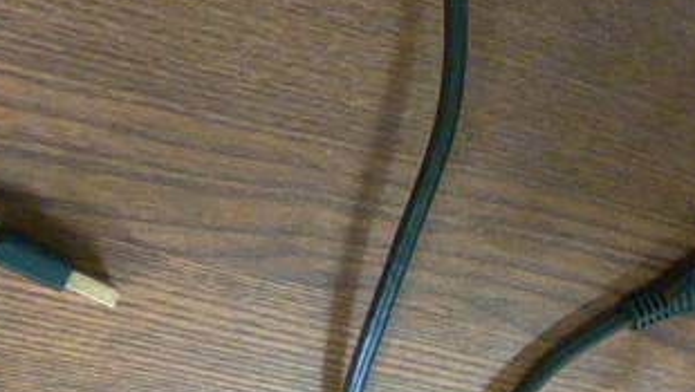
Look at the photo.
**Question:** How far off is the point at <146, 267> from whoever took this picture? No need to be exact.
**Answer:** 0.18 m

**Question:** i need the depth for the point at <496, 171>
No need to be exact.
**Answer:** 0.21 m

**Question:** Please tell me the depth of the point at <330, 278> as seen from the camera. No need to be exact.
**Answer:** 0.20 m

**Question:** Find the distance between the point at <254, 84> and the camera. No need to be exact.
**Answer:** 0.18 m

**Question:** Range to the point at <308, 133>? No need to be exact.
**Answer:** 0.19 m

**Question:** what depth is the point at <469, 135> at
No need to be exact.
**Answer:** 0.21 m

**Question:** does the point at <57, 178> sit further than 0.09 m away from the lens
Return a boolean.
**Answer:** true

